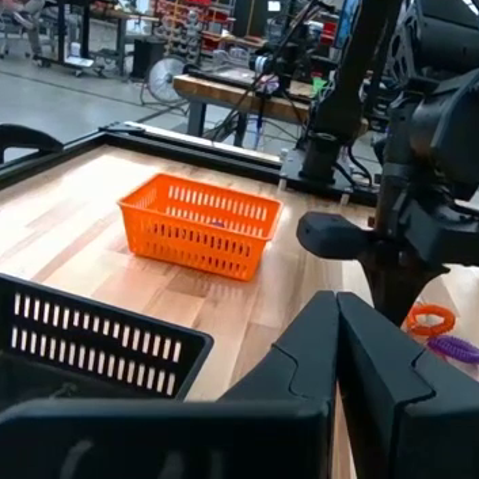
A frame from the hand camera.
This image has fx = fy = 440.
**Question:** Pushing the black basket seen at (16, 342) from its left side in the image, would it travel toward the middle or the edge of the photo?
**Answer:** The middle.

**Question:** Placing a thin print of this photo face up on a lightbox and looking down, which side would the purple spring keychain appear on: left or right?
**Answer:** Right.

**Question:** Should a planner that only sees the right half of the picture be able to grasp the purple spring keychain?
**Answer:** Yes.

